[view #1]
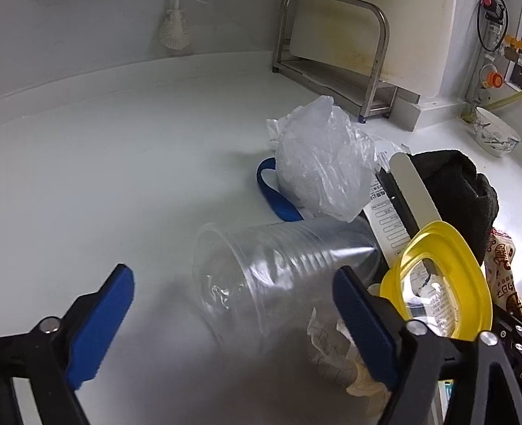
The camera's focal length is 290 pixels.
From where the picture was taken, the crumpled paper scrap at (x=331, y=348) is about 12.2 cm away.
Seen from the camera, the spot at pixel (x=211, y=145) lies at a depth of 27.9 cm.
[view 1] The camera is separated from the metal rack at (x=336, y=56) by 37.4 cm.
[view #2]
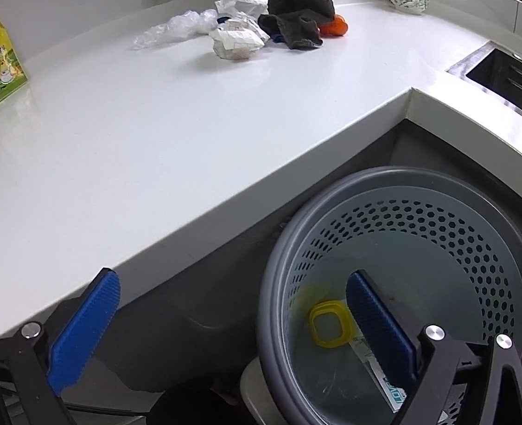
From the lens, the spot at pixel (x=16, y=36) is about 33.5 cm away.
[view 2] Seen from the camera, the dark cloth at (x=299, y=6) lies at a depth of 30.8 cm.
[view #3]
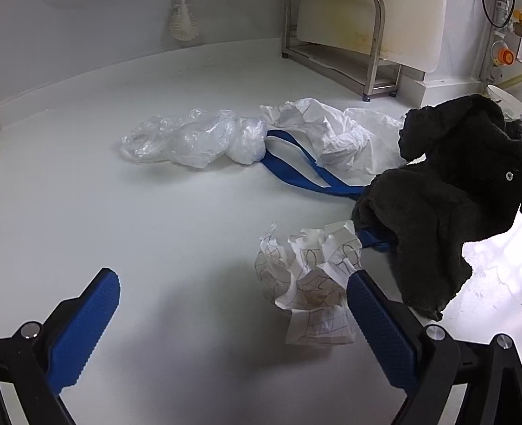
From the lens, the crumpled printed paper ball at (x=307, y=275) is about 13.0 cm away.
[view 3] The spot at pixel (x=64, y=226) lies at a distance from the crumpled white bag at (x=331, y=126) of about 23.4 cm.
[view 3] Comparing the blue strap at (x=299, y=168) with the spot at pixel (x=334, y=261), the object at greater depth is the blue strap at (x=299, y=168).
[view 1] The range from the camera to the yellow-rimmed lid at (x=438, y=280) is 12.9 cm.
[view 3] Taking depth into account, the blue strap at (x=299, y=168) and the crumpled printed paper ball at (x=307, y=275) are 14.0 cm apart.
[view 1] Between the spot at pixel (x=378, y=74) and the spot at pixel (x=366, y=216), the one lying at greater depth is the spot at pixel (x=378, y=74).
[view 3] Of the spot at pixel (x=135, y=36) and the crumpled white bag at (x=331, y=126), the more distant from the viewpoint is the spot at pixel (x=135, y=36).
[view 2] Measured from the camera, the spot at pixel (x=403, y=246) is 32.1 cm away.
